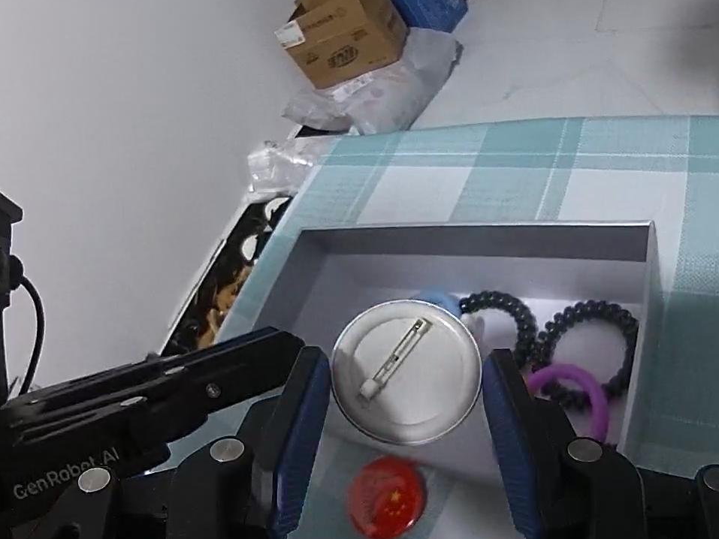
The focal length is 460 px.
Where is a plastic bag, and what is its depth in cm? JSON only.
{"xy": [381, 100], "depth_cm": 105.5}
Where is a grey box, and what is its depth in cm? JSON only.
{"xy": [335, 274], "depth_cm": 27.0}
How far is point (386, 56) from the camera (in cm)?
108.7
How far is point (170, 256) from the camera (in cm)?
102.4
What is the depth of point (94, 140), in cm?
83.9
